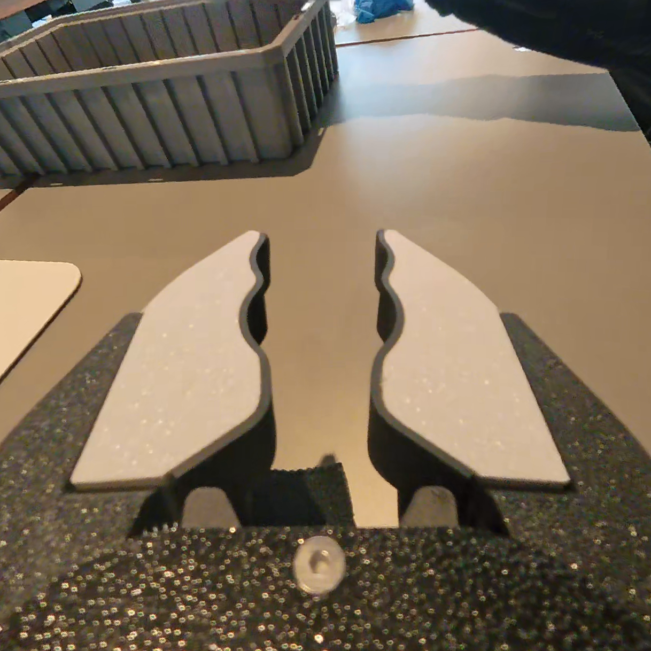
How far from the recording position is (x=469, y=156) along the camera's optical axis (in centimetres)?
34.4

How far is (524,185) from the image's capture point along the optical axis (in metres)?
0.308

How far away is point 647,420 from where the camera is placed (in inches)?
7.60

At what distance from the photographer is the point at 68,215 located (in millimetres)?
392

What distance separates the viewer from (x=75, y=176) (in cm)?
44.5

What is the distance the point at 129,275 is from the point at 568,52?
388 mm

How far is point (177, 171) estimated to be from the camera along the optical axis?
415mm

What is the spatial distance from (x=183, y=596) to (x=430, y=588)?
2.7cm

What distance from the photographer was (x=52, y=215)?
1.312 ft

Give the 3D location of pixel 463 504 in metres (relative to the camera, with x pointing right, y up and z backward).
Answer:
(0.018, -0.022, -0.060)

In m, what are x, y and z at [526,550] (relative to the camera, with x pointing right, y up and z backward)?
(0.024, -0.026, -0.055)

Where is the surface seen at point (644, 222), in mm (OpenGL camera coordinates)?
(201, 68, -265)

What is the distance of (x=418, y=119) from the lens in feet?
1.308

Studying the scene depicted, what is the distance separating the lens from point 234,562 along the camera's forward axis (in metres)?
0.054

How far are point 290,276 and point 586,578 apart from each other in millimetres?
250
